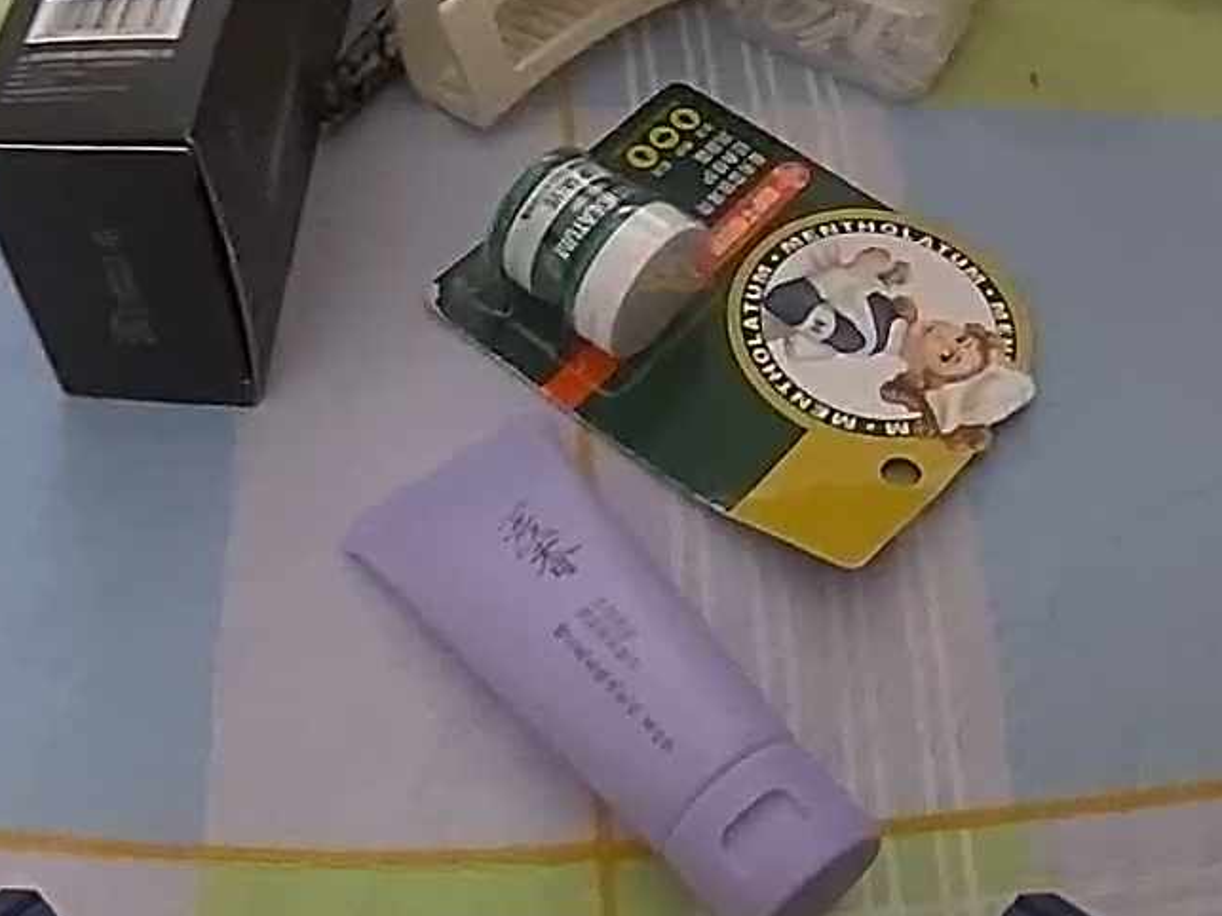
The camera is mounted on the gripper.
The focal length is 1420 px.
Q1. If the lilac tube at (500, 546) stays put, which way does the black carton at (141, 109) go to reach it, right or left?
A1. right

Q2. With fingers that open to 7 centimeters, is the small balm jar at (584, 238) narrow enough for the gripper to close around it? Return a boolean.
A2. true

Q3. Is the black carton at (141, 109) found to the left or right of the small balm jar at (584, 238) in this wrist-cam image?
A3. left

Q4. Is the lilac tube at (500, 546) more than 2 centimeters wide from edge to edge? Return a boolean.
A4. true

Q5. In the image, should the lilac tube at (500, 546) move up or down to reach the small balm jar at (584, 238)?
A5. up

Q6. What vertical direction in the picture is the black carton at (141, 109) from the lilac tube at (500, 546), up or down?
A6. up

